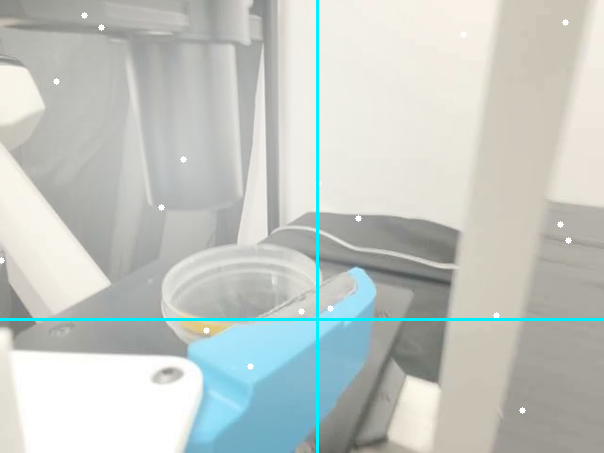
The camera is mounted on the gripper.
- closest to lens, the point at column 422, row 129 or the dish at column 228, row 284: the dish at column 228, row 284
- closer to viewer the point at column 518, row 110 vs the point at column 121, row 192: the point at column 518, row 110
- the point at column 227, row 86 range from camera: 0.183 metres
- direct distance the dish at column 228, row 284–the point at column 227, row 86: 0.116 metres
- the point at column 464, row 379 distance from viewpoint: 0.157 metres
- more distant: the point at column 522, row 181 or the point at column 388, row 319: the point at column 388, row 319
